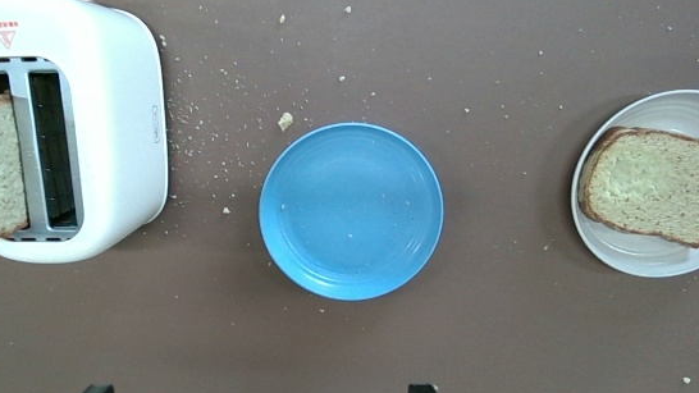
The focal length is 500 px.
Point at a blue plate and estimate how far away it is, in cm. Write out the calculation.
Position in the image: (352, 213)
Endpoints: (259, 211), (443, 211)
Span in pixels = 443 - 259 = 184 px
Real span ≈ 19.9 cm
Depth = focal length × real span / span in pixels = 500 × 19.9 / 184 = 54.1 cm
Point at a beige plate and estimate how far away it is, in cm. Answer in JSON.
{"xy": [636, 269], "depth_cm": 54.5}
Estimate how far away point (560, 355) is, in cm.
58.8
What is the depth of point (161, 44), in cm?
52.7
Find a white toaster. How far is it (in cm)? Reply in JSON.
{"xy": [118, 113], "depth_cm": 41.8}
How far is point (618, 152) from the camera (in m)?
0.51
